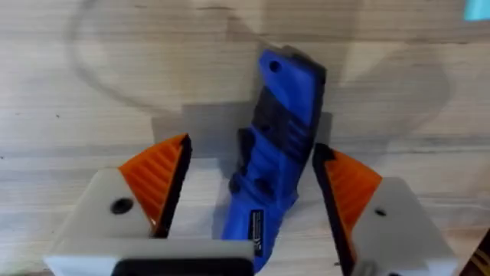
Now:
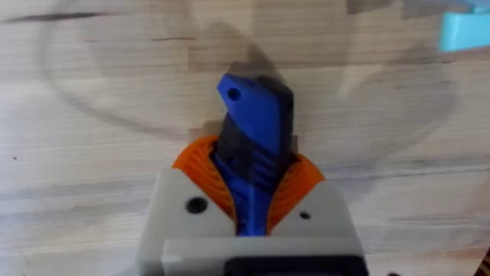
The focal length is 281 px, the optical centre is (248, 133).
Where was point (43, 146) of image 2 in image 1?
[84, 106]
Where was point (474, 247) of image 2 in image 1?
[475, 227]
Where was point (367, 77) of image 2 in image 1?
[389, 54]
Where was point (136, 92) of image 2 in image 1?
[176, 58]
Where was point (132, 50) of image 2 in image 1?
[176, 17]
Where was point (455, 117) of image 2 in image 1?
[467, 98]
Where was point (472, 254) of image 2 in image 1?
[471, 234]
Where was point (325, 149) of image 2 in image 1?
[344, 122]
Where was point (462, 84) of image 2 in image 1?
[476, 66]
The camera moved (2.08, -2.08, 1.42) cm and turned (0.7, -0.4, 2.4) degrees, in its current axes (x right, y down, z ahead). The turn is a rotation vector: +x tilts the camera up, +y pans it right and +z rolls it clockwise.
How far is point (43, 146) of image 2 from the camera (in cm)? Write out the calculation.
Match in image 1: (84, 106)
Lens distortion: small
With the camera's turn undone = (84, 106) rotated by (-0.7, 0.4, -2.4) degrees = (86, 116)
Disparity in x = 86 - 43 = 43 px
Pixels from centre = 86 - 248 = -162 px
Depth = (focal length * move right - pixels from centre * move ahead) / disparity = (281 * 2.08 - (-162) * 1.42) / 43 = (584.48 - (-230.04)) / 43 = 814.52 / 43 = 18.9 cm
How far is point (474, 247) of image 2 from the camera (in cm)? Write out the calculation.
Match in image 1: (475, 227)
Lens distortion: small
With the camera's turn undone = (475, 227) rotated by (-0.7, 0.4, -2.4) degrees = (483, 222)
Disparity in y = 222 - 247 = -25 px
Pixels from centre = 222 - 133 = 89 px
Depth = (focal length * move down - pixels from centre * move ahead) / disparity = (281 * (-2.08) - 89 * 1.42) / (-25) = (-584.48 - 126.38) / (-25) = -710.86 / (-25) = 28.4 cm
